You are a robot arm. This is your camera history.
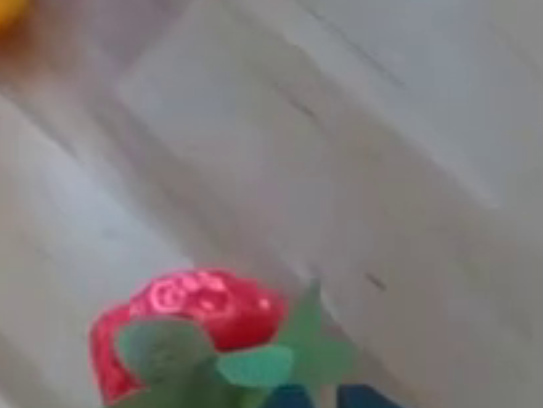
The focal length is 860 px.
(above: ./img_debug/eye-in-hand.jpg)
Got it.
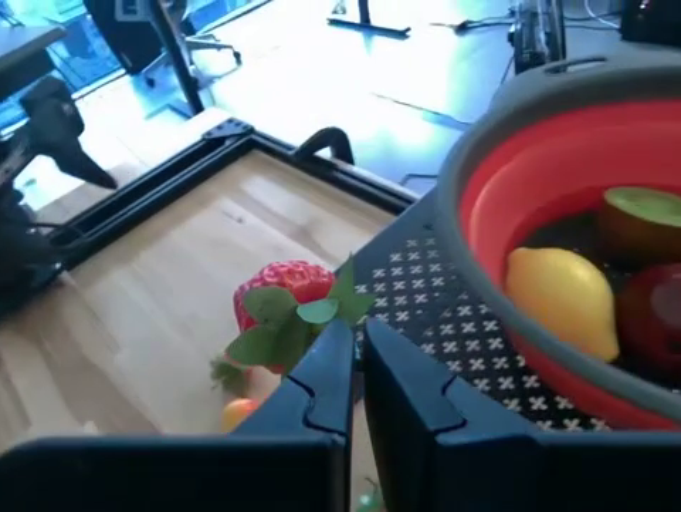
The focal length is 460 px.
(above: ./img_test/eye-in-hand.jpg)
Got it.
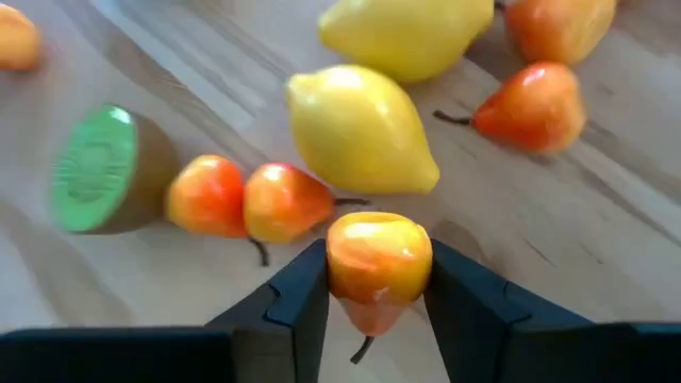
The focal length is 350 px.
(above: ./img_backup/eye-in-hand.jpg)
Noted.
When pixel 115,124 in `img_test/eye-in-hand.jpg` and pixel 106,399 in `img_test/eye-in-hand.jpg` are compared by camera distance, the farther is pixel 115,124 in `img_test/eye-in-hand.jpg`.
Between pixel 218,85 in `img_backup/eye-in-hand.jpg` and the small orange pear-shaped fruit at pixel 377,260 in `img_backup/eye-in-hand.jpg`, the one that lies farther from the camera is pixel 218,85 in `img_backup/eye-in-hand.jpg`.
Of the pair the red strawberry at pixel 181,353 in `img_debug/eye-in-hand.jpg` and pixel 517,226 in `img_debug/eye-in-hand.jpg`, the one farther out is pixel 517,226 in `img_debug/eye-in-hand.jpg`.
